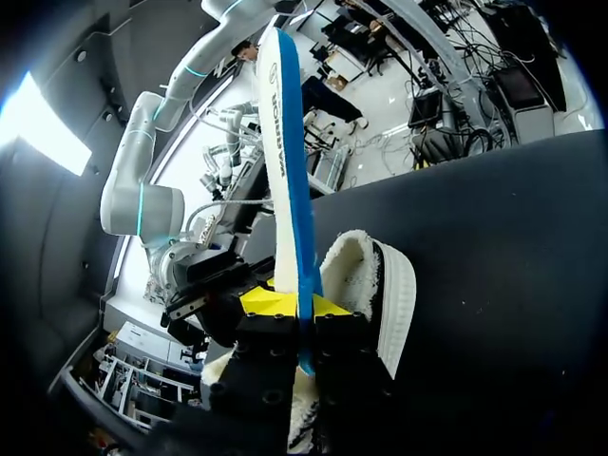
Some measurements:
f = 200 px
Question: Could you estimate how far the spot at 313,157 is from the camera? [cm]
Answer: 178 centimeters.

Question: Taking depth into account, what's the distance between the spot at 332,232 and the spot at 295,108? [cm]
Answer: Roughly 21 centimeters in a straight line.

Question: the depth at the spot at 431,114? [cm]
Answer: Approximately 70 centimeters.

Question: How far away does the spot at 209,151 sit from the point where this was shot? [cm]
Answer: That's 164 centimeters.

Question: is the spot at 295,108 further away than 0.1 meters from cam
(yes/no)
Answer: No.

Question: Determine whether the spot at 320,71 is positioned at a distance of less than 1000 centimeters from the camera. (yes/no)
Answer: Yes.

